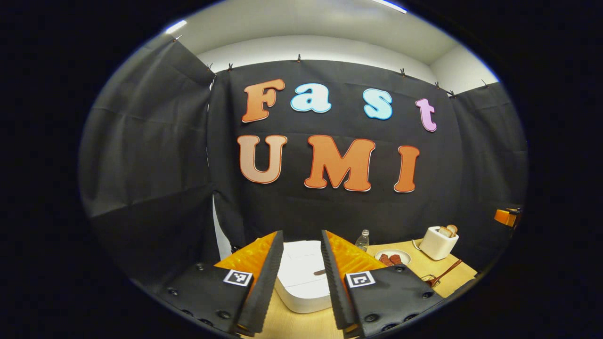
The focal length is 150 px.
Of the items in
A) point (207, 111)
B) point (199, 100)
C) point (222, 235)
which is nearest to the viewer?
point (199, 100)

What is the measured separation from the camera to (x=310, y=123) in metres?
0.79

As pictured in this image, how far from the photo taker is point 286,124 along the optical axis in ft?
2.64

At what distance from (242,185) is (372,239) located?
93.2cm

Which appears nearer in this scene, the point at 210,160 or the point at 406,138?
the point at 406,138

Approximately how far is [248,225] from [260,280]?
1088 mm

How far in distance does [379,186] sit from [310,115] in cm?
59.4

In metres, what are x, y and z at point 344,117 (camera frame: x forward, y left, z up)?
(0.768, -0.234, 0.348)

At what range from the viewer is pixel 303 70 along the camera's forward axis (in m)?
0.77

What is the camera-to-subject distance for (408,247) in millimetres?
633

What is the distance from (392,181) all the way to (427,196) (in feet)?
1.05

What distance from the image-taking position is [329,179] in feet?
2.60

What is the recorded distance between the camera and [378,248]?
705 millimetres

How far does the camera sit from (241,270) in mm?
69

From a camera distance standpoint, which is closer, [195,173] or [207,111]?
[195,173]

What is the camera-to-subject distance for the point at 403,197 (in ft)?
2.48

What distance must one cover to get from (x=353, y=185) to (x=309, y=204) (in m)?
0.27

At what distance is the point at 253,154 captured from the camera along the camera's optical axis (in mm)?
855

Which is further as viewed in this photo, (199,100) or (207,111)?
(207,111)

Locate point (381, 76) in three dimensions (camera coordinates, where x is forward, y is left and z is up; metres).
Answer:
(0.716, -0.536, 0.737)

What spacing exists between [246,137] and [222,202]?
53.4 centimetres

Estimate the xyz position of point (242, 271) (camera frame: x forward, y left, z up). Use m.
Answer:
(0.065, 0.035, -0.066)

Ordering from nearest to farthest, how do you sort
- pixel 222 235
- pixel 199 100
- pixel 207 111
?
pixel 199 100, pixel 207 111, pixel 222 235
